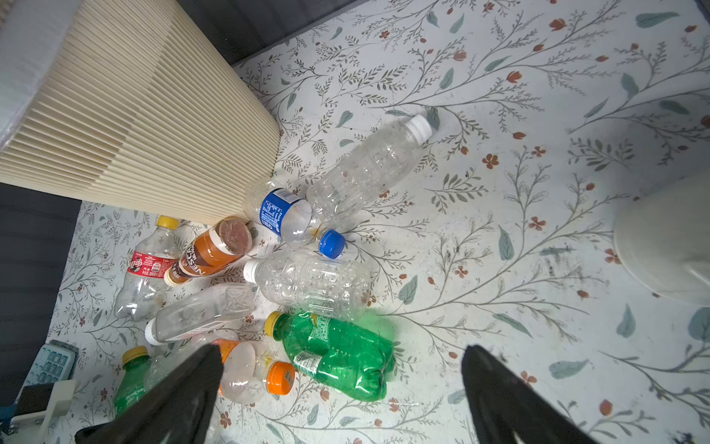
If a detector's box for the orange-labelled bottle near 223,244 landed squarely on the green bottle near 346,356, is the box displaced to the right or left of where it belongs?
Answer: Right.
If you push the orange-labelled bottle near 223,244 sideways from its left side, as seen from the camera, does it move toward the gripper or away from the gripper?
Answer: Toward the gripper.
